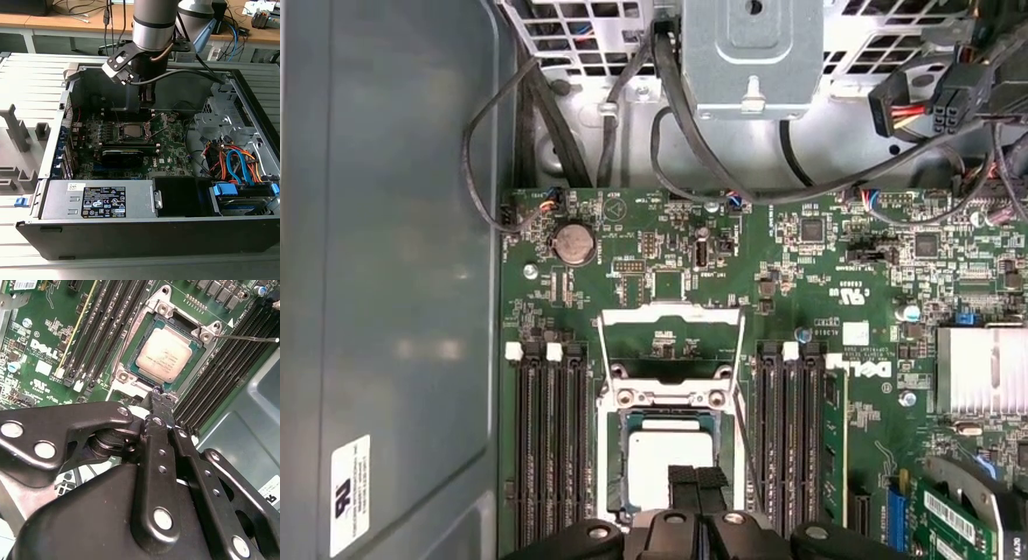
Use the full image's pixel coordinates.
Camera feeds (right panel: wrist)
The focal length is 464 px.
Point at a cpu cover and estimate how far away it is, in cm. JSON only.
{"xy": [669, 316], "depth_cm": 23.5}
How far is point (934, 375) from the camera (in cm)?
23.3
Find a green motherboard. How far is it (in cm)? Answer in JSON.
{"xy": [831, 292], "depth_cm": 23.6}
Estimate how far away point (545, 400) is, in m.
0.24
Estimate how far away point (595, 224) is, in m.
0.24
